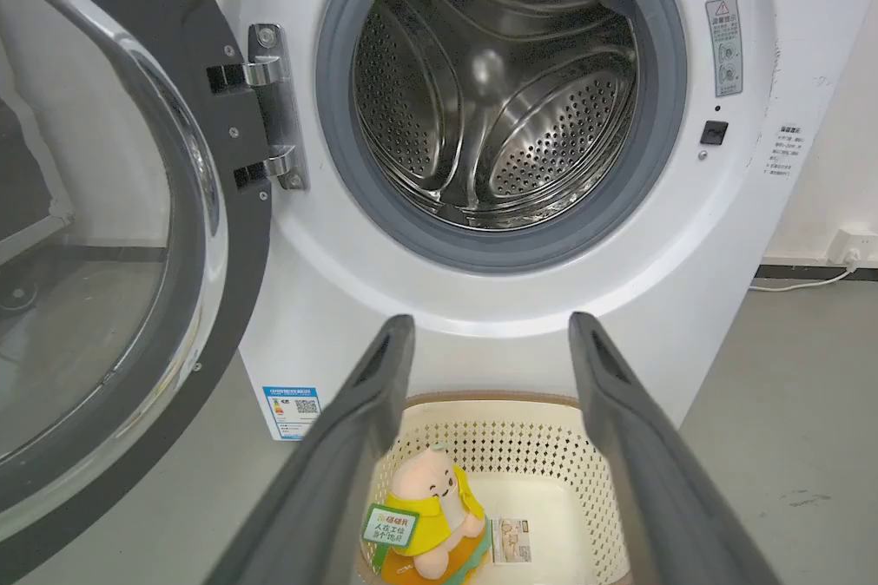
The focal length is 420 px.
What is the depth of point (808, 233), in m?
1.063
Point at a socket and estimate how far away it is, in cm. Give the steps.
Pixel: (855, 237)
Opposite edges: (830, 244), (873, 244)
Apparent size = 873 - 830 = 43 px
Actual size ~ 10.2 cm
Depth = focal length * actual size / apparent size = 420 * 10.2 / 43 = 99.6 cm
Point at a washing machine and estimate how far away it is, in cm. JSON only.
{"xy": [319, 166], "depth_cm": 40.8}
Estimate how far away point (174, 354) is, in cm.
25.8
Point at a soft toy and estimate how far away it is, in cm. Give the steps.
Pixel: (431, 491)
Opposite edges: (393, 476), (461, 539)
Apparent size = sqrt((461 - 393)**2 + (539 - 476)**2) = 93 px
Actual size ~ 10.2 cm
Depth = focal length * actual size / apparent size = 420 * 10.2 / 93 = 46.1 cm
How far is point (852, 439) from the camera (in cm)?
70.8
